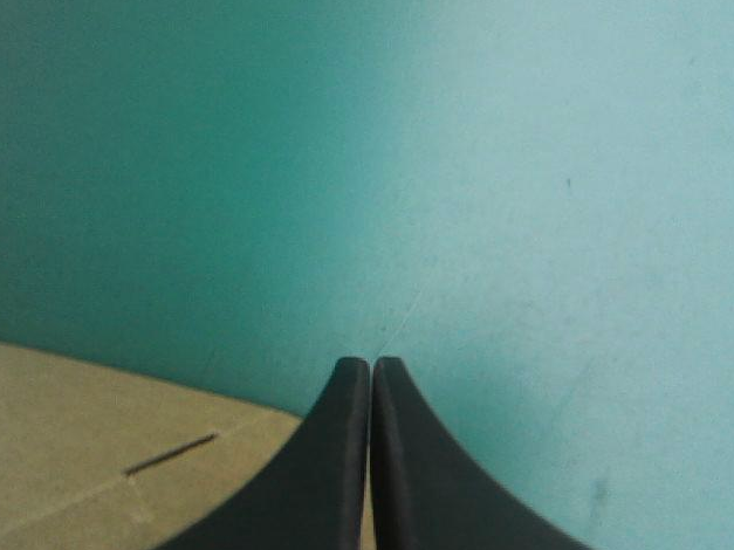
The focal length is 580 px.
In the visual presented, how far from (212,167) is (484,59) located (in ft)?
0.51

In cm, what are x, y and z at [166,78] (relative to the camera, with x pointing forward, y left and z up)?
(32.7, 11.4, 11.2)

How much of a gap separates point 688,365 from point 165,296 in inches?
10.00

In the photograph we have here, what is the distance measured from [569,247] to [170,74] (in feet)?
0.78

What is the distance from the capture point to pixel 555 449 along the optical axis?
0.27 meters

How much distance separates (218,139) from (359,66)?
8.8 centimetres

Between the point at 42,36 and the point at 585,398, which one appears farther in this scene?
the point at 42,36

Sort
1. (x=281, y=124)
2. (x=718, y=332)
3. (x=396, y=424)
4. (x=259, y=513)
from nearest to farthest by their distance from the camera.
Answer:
(x=259, y=513), (x=396, y=424), (x=718, y=332), (x=281, y=124)

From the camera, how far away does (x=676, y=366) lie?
0.860 feet

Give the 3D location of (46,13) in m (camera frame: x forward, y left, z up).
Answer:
(0.346, 0.195, 0.159)

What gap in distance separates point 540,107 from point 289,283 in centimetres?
15.6

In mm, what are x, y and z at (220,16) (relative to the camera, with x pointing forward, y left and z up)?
(329, 85, 149)

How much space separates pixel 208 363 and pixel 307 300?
0.06 metres

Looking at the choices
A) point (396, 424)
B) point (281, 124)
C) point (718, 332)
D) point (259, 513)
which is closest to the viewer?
point (259, 513)

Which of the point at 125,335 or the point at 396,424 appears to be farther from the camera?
the point at 125,335

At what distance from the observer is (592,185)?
11.01 inches

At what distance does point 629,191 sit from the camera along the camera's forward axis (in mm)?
277

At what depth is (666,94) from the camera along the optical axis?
28.1 cm

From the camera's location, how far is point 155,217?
31.5 centimetres

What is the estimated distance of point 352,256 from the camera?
0.964 feet

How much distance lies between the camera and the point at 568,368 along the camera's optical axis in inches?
10.60

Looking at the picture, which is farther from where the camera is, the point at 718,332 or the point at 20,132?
the point at 20,132

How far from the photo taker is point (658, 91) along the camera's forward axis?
282 millimetres
